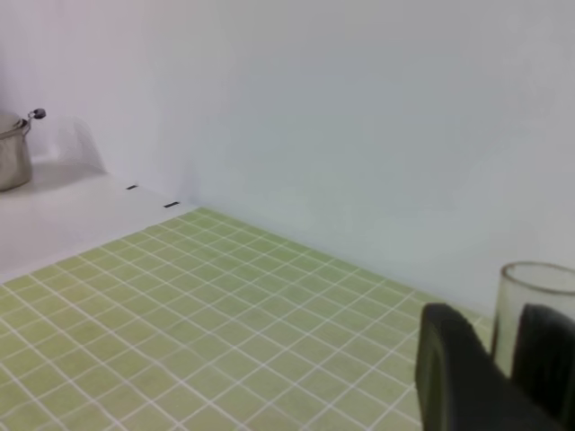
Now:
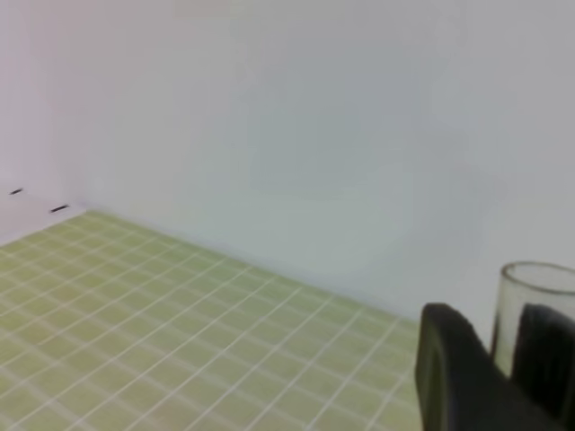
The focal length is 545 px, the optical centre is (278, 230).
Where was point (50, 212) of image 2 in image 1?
[164, 207]
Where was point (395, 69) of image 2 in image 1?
[529, 73]
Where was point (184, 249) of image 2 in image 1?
[291, 247]
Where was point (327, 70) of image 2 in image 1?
[454, 74]
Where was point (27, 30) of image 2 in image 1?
[153, 36]
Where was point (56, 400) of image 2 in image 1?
[182, 381]
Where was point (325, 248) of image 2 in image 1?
[438, 253]
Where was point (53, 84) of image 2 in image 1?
[174, 87]
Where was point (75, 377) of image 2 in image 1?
[198, 361]
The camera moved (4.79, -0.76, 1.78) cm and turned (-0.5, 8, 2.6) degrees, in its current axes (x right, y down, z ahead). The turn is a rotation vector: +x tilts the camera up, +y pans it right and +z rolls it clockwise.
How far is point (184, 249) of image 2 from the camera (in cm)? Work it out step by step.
Same point in image 1: (291, 247)
Lens distortion: small
Without the rotation = (291, 247) rotated by (0.5, -8, -2.6) degrees = (215, 243)
Parallax in x = 215 − 184 = 31 px
Pixels from centre = 215 − 278 = -63 px
Depth = (focal length × move right − pixels from centre × move ahead) / parallax = (545 × 4.79 − (-63) × 1.78) / 31 = (2610.55 − (-112.14)) / 31 = 2722.69 / 31 = 87.8 cm
